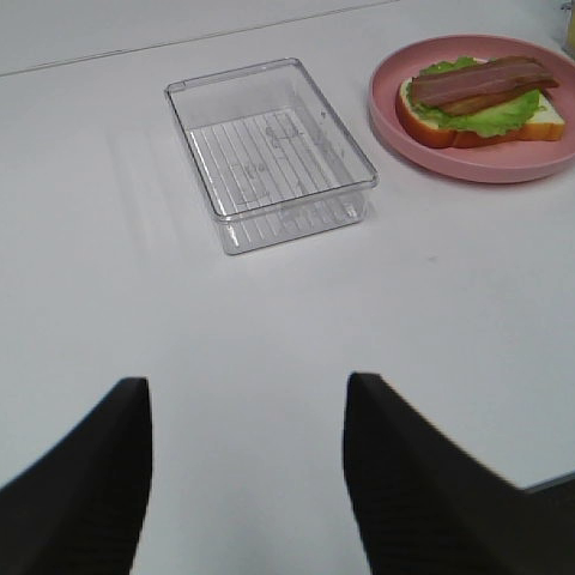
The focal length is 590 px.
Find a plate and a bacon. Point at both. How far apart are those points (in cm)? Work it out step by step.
Plate: at (508, 162), depth ≈ 52.6 cm
Bacon: at (466, 90), depth ≈ 54.6 cm
Gap in the image plane ≈ 7.5 cm
Depth gap = 54.6 − 52.6 = 2.0 cm
Total distance = √(gap in the image plane² + depth gap²) = √(7.5² + 2.0²) = 7.8 cm
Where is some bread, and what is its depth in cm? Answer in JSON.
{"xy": [546, 125], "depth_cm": 53.0}
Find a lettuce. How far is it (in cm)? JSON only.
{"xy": [506, 116], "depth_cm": 53.4}
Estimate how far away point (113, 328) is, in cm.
43.5
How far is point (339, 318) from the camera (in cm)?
43.2
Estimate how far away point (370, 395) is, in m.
0.105
